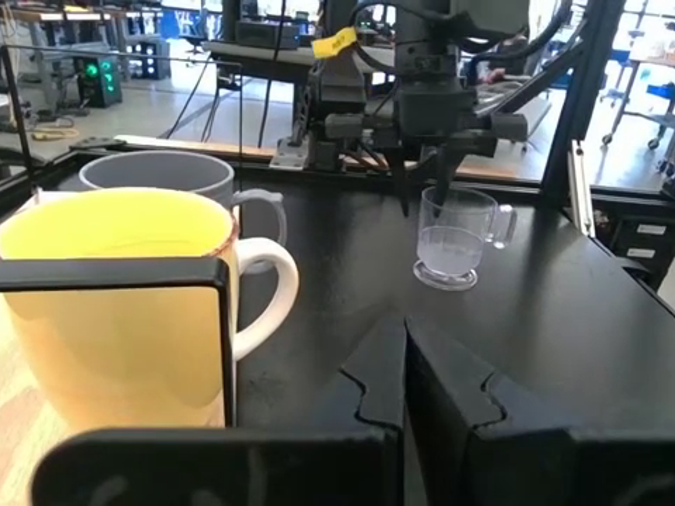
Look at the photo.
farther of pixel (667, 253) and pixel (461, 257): pixel (667, 253)
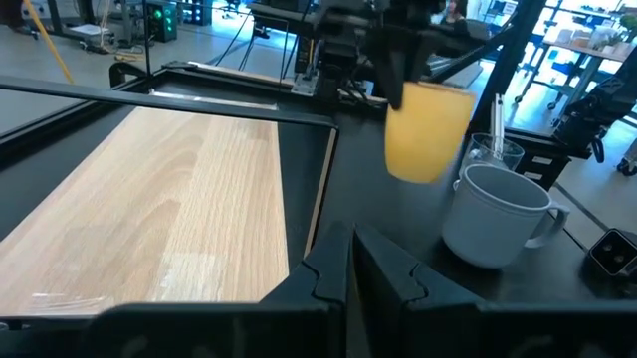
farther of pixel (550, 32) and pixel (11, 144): pixel (550, 32)
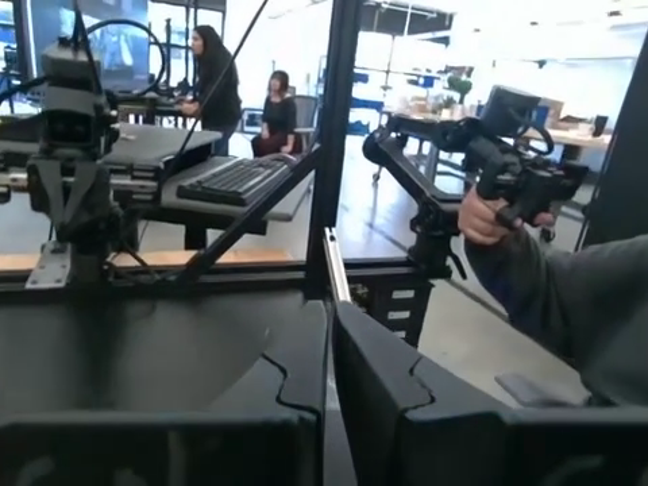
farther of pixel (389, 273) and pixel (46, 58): pixel (389, 273)
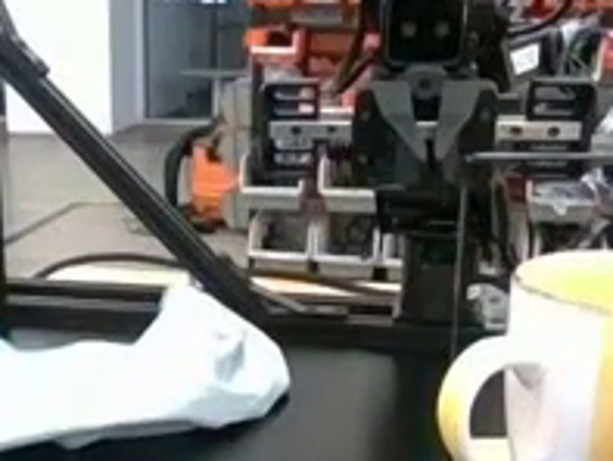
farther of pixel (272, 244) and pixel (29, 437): pixel (272, 244)
